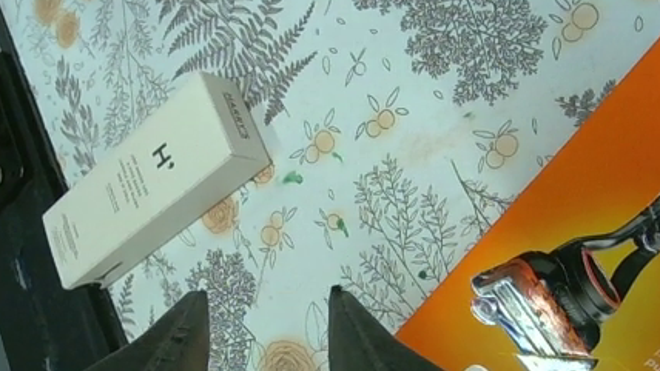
- line length the orange pack @ (x=614, y=290) to the white box @ (x=196, y=150): 21cm
- measured depth of the orange pack @ (x=614, y=290): 22cm
- the white box @ (x=196, y=150) z distance from camera: 33cm
- the white box @ (x=196, y=150) aperture needed: 6cm
